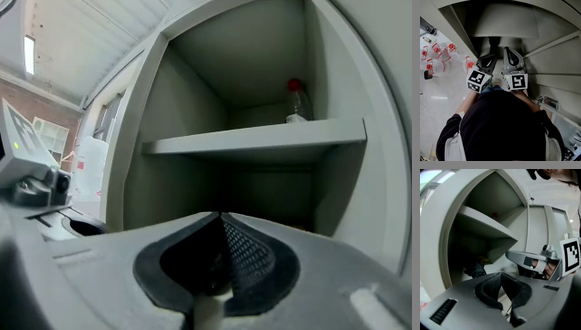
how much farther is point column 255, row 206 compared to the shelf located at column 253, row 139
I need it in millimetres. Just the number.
296
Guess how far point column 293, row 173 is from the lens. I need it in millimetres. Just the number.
363
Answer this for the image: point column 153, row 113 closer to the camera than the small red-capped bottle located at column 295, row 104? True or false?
True
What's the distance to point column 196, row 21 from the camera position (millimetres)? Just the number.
158
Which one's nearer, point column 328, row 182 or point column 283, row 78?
point column 328, row 182
